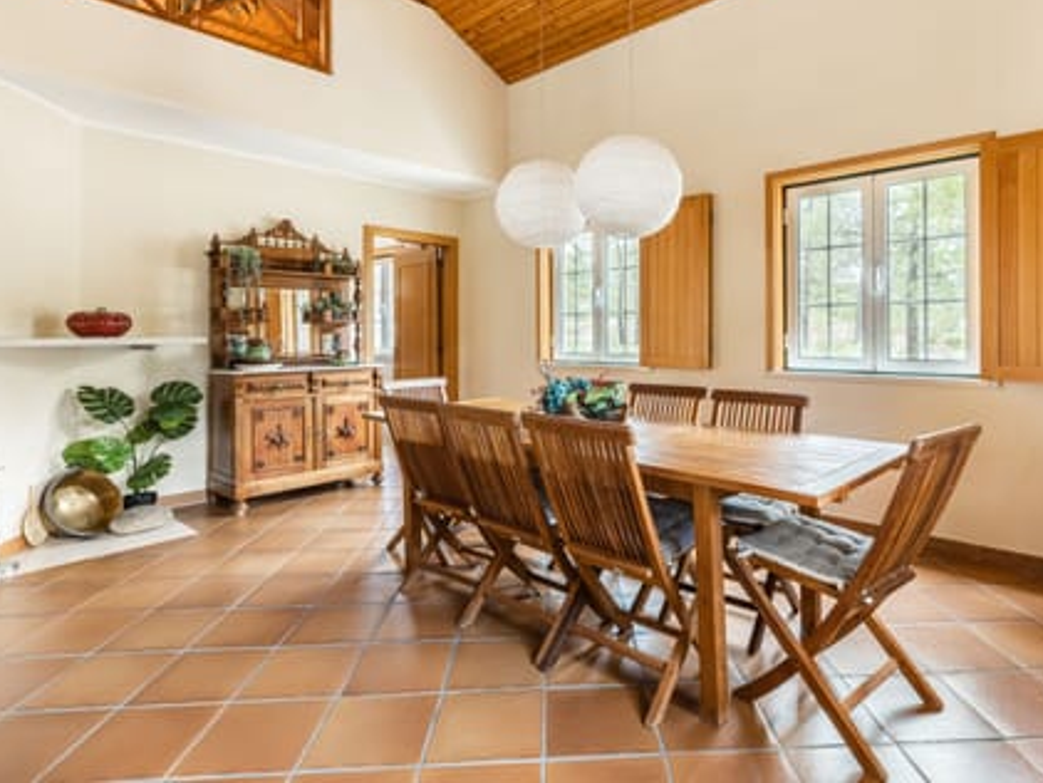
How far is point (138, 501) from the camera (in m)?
3.809
